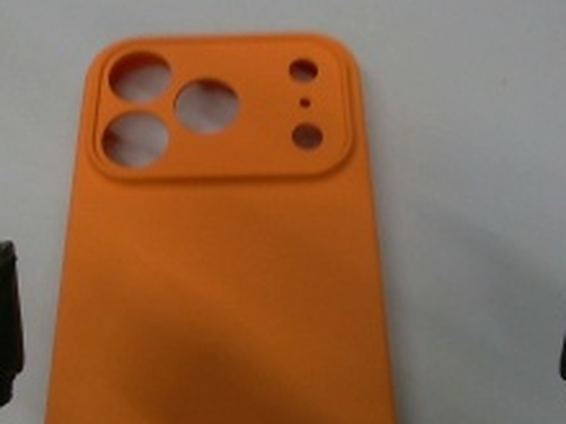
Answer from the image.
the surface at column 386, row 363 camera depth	12.4 centimetres
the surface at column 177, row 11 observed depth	17.2 centimetres
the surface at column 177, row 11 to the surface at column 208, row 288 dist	9.2 centimetres
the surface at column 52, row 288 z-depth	13.8 centimetres
